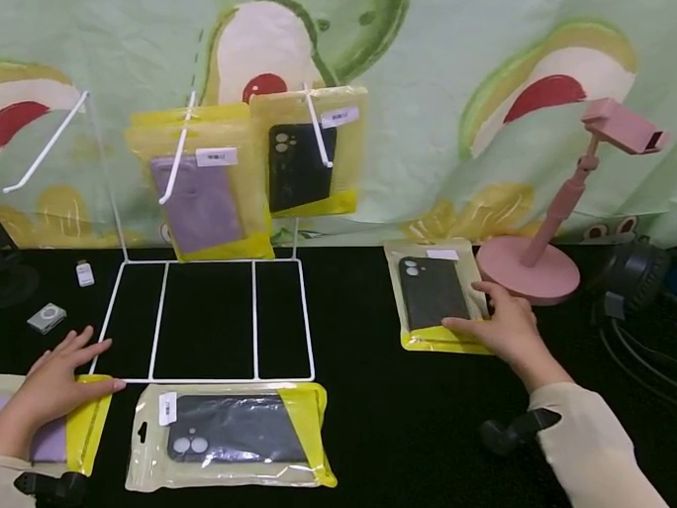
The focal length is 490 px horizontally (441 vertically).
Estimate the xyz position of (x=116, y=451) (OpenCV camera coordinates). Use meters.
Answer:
(-0.217, 0.217, 0.460)

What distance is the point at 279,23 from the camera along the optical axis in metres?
0.443

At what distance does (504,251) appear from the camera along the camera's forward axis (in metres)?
0.725

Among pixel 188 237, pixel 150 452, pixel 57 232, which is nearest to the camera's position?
pixel 150 452

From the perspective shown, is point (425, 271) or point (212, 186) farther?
point (425, 271)

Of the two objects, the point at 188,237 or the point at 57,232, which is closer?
the point at 188,237

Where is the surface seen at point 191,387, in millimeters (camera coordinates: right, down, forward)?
(-161, 164, 525)

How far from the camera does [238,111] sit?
457 millimetres

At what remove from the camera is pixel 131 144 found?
0.437 metres

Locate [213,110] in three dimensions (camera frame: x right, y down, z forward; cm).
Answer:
(-11.9, -15.4, 45.1)

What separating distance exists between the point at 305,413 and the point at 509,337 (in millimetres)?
228

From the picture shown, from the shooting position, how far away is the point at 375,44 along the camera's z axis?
0.506m

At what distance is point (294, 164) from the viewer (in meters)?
0.745

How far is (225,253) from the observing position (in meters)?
0.552

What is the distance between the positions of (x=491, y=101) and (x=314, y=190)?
11.99 inches

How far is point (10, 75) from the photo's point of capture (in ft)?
1.421

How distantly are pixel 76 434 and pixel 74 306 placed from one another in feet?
0.649

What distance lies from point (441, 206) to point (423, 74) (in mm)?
213

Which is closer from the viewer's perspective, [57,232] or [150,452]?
[150,452]

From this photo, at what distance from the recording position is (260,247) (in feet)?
1.784

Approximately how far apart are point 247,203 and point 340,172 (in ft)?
0.435

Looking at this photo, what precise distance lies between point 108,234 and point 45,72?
0.255 m

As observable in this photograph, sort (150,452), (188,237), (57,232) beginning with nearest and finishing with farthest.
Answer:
1. (150,452)
2. (188,237)
3. (57,232)
